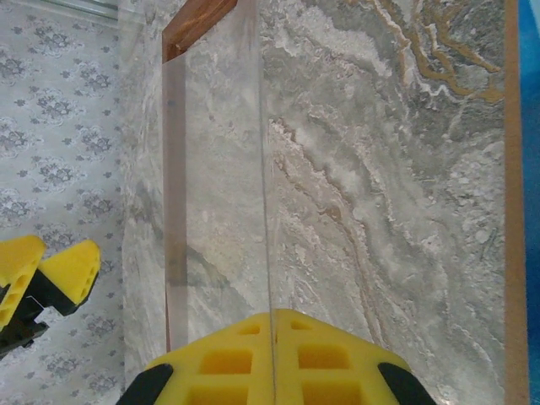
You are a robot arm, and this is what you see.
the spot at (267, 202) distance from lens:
8 inches.
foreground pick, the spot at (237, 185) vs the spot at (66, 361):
The spot at (237, 185).
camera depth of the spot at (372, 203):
6 inches.
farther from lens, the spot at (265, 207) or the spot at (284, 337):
The spot at (265, 207).
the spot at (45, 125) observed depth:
22 inches.
